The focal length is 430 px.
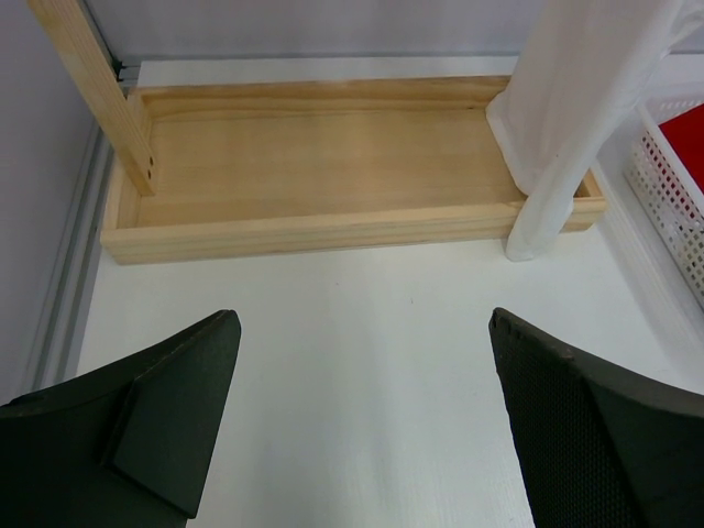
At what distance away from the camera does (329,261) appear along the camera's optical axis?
1.648ft

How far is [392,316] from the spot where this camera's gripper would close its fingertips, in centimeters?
32.8

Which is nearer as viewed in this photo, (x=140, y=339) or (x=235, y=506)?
(x=235, y=506)

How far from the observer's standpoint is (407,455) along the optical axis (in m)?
0.41

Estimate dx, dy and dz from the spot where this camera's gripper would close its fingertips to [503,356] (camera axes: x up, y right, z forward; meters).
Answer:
(-0.010, 0.045, -0.014)

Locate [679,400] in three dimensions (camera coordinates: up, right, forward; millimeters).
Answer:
(-23, 55, 73)

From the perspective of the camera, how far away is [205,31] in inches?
25.68

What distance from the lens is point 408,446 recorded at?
40.8cm

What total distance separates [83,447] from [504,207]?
0.48m

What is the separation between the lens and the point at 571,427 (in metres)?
0.09

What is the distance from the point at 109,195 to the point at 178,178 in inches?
3.63

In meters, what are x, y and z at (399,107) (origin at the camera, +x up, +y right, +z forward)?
(0.226, 0.060, 0.615)

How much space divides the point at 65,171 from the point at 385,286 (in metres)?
0.44

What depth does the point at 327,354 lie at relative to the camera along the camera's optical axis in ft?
1.47

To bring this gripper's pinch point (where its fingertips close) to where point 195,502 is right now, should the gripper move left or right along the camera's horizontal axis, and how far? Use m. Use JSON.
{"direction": "left", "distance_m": 0.044}

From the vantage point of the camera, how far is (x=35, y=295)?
1.594ft

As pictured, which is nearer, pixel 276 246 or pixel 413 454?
pixel 413 454

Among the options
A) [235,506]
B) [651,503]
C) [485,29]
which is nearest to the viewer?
[651,503]

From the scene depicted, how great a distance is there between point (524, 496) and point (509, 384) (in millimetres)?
336

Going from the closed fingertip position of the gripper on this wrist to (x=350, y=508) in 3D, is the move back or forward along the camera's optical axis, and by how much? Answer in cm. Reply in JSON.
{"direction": "forward", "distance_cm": 23.2}

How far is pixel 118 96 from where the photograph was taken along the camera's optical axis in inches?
17.17

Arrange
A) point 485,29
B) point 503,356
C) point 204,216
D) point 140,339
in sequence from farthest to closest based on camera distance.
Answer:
point 485,29 → point 204,216 → point 140,339 → point 503,356

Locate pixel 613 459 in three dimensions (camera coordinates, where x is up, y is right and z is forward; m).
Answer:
(-0.034, 0.045, 0.075)

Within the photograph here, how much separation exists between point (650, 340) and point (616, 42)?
12.84 inches

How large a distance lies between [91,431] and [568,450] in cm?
9.3

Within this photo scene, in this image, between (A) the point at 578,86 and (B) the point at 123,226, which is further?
(B) the point at 123,226

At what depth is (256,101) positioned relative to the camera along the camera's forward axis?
58.0 cm
